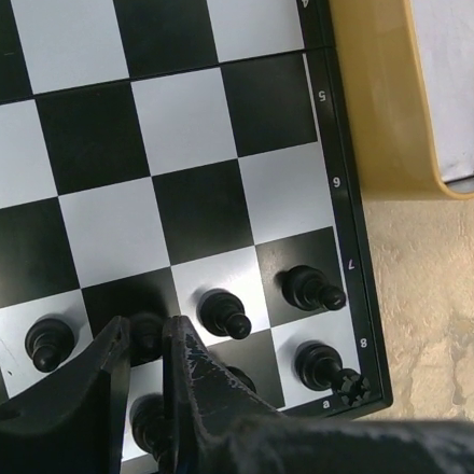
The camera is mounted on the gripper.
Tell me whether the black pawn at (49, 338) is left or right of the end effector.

Left

